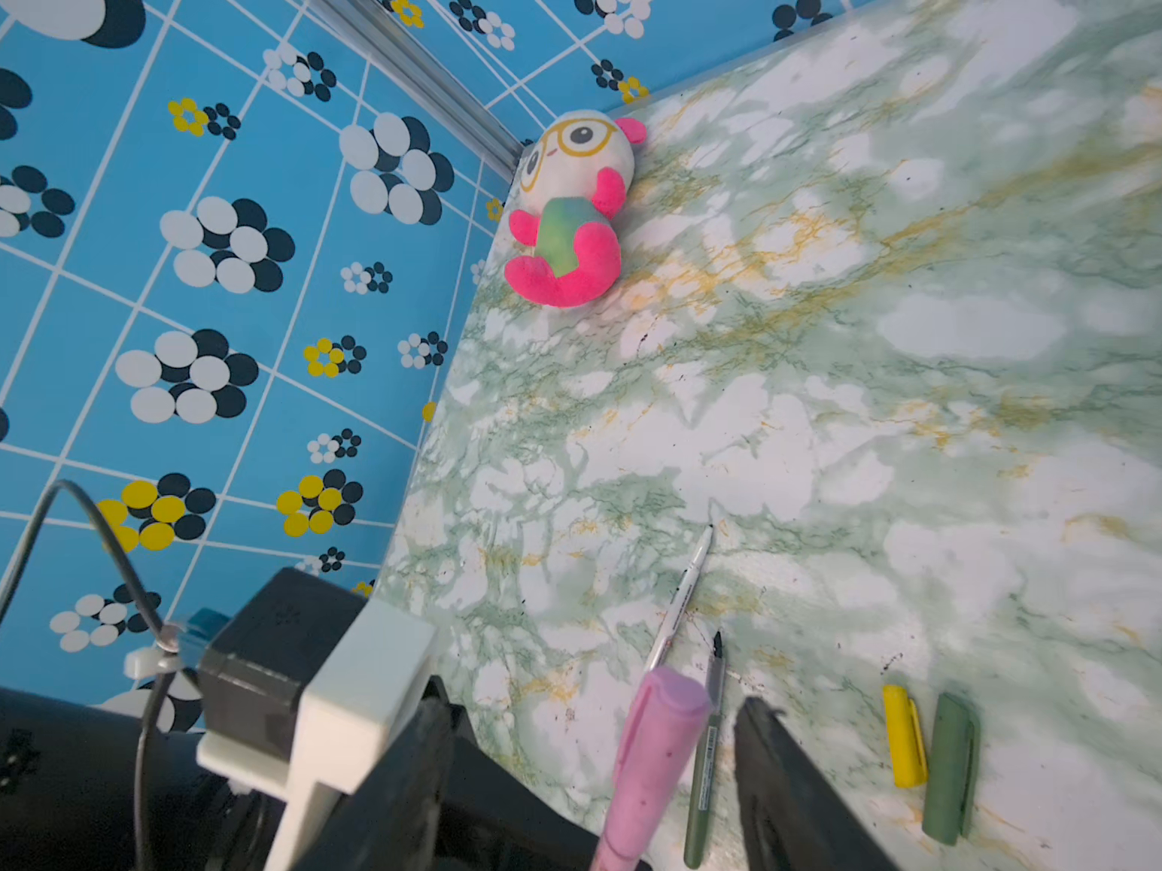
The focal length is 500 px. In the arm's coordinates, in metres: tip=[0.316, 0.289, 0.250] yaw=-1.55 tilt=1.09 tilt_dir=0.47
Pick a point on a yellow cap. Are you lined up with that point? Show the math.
Yellow cap: pixel (905, 735)
Spot straight below the gripper: (646, 722)
Error right in the image ~ 0.011 m
Error up in the image ~ -0.010 m
Image right, in the arm's axes = (cos(yaw), sin(yaw)) = (cos(-1.55), sin(-1.55)) = (0.021, -1.000)
Image up, in the arm's axes = (-sin(yaw), cos(yaw)) = (1.000, 0.021)
Move = error right * image right + error up * image up = 0.011 * (0.021, -1.000) + (-0.010) * (1.000, 0.021) = (-0.010, -0.011) m
New position = tip + move = (0.316, 0.289) + (-0.010, -0.011) = (0.306, 0.278) m
Length of the move = sqrt((-0.010)**2 + (-0.011)**2) = 0.015 m
Lined up (within 0.02 m)? 0.015 < 0.02, so yes
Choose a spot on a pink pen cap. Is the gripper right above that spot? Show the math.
Pink pen cap: pixel (670, 709)
Spot straight below the gripper: (646, 722)
Error right in the image ~ 0.008 m
Error up in the image ~ 0.002 m
Image right, in the arm's axes = (cos(yaw), sin(yaw)) = (cos(-1.55), sin(-1.55)) = (0.021, -1.000)
Image up, in the arm's axes = (-sin(yaw), cos(yaw)) = (1.000, 0.021)
Move = error right * image right + error up * image up = 0.008 * (0.021, -1.000) + 0.002 * (1.000, 0.021) = (0.002, -0.008) m
New position = tip + move = (0.316, 0.289) + (0.002, -0.008) = (0.318, 0.281) m
Length of the move = sqrt(0.002**2 + (-0.008)**2) = 0.008 m
Lined up (within 0.02 m)? 0.008 < 0.02, so yes
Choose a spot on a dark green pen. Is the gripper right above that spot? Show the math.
Dark green pen: pixel (700, 800)
Spot straight below the gripper: (646, 722)
Error right in the image ~ 0.026 m
Error up in the image ~ -0.009 m
Image right, in the arm's axes = (cos(yaw), sin(yaw)) = (cos(-1.55), sin(-1.55)) = (0.021, -1.000)
Image up, in the arm's axes = (-sin(yaw), cos(yaw)) = (1.000, 0.021)
Move = error right * image right + error up * image up = 0.026 * (0.021, -1.000) + (-0.009) * (1.000, 0.021) = (-0.008, -0.026) m
New position = tip + move = (0.316, 0.289) + (-0.008, -0.026) = (0.308, 0.263) m
Length of the move = sqrt((-0.008)**2 + (-0.026)**2) = 0.027 m
Lined up (within 0.02 m)? 0.027 >= 0.02, so no
